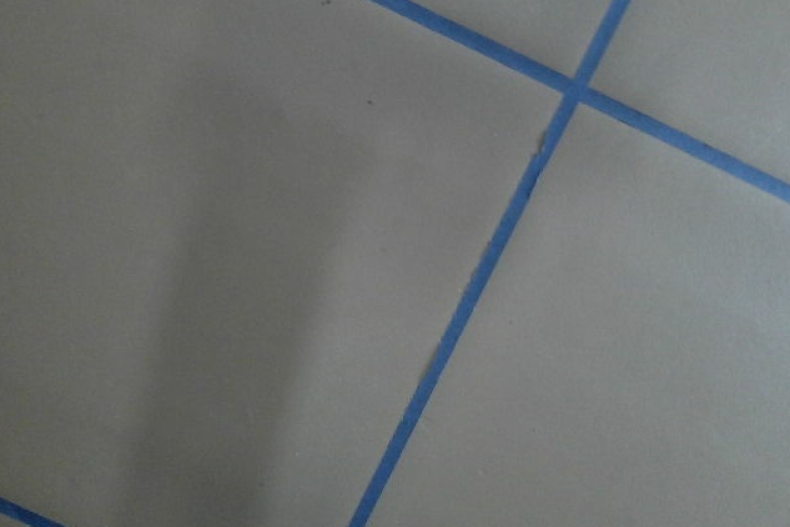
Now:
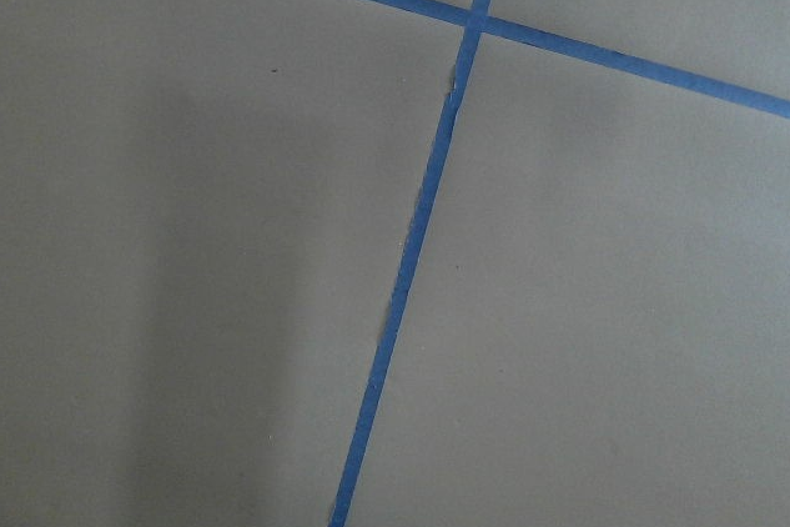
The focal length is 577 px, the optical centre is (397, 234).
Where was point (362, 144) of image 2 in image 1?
[442, 188]
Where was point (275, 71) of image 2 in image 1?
[371, 103]
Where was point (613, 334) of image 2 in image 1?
[648, 414]
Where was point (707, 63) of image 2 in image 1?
out of view
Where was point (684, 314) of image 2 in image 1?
[721, 407]
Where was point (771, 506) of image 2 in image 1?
out of view
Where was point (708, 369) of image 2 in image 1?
[733, 463]
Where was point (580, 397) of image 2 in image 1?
[605, 469]
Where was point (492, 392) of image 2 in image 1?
[521, 448]
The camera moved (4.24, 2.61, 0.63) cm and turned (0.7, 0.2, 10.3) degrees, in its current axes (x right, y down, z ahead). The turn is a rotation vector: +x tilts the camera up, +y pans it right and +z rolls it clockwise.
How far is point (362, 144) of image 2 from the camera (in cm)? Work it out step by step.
Same point in image 1: (442, 188)
Lens distortion: small
With the camera's turn undone = (442, 188) rotated by (-0.7, -0.2, -10.3) degrees = (432, 188)
Parallax in x = 432 - 362 = 70 px
Pixels from centre = 432 - 397 = 35 px
Depth = (focal length * move right - pixels from centre * move ahead) / parallax = (577 * 4.24 - 35 * 0.63) / 70 = (2446.48 - 22.05) / 70 = 2424.43 / 70 = 34.6 cm
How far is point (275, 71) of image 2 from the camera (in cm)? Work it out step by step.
Same point in image 1: (371, 103)
Lens distortion: small
With the camera's turn undone = (371, 103) rotated by (-0.7, -0.2, -10.3) degrees = (347, 117)
Parallax in x = 347 - 275 = 72 px
Pixels from centre = 347 - 397 = -50 px
Depth = (focal length * move right - pixels from centre * move ahead) / parallax = (577 * 4.24 - (-50) * 0.63) / 72 = (2446.48 - (-31.5)) / 72 = 2477.98 / 72 = 34.4 cm
